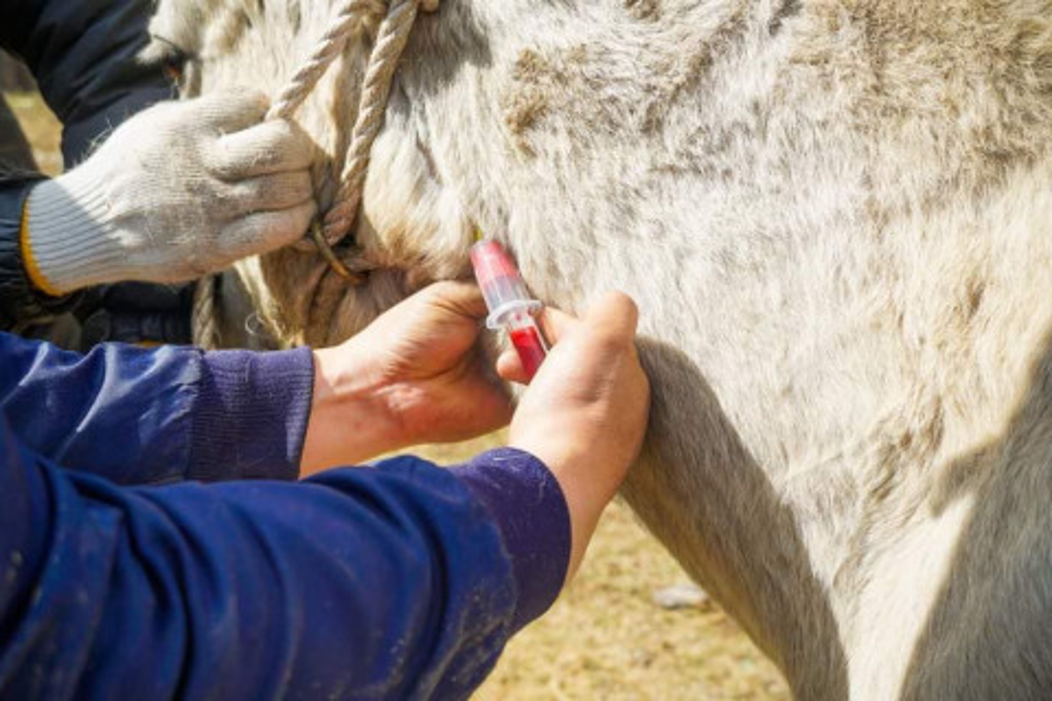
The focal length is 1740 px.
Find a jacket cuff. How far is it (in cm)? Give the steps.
Position in the image: (524, 524)
Opposite edges: (502, 447), (546, 610)
Span in the image = sqrt((546 - 502)^2 + (610 - 447)^2) = 169 px
Actual span ≈ 8.3 cm
Distance = focal length * actual span / span in the image = 1740 * 8.3 / 169 = 85.5 cm
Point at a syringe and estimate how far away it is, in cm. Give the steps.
Position in the image: (509, 303)
Opposite edges: (481, 242), (535, 373)
Span in the image = sqrt((535 - 481)^2 + (373 - 242)^2) = 142 px
Actual span ≈ 8.1 cm
Distance = focal length * actual span / span in the image = 1740 * 8.1 / 142 = 99.3 cm
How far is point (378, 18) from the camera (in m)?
1.015
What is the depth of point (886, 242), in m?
0.919
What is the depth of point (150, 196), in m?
1.052
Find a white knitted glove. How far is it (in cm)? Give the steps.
Position in the image: (174, 196)
Opposite edges: (29, 248), (312, 147)
Span in the image = sqrt((312 - 29)^2 + (248 - 147)^2) = 300 px
Actual span ≈ 18.2 cm
Distance = focal length * actual span / span in the image = 1740 * 18.2 / 300 = 105.6 cm
